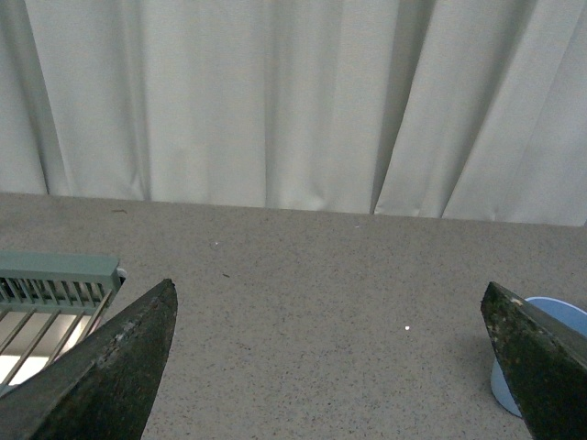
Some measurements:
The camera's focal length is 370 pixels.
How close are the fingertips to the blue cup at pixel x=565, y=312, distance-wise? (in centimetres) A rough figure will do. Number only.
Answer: 36
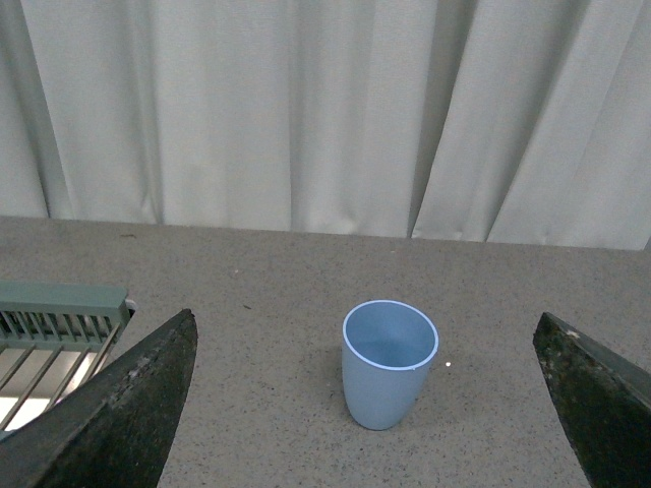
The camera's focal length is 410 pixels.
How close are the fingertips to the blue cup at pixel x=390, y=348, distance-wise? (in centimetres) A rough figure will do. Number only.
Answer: 30
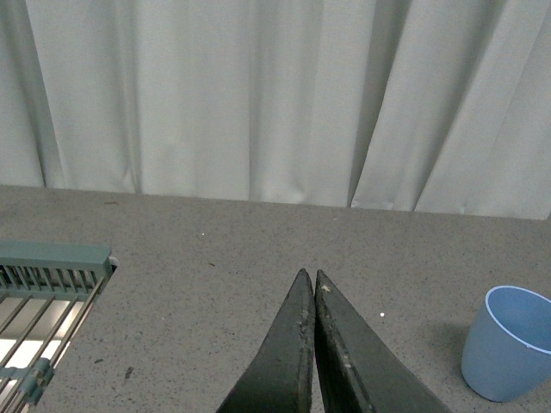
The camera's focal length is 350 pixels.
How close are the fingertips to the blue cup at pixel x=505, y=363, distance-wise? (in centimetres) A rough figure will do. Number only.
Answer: 32
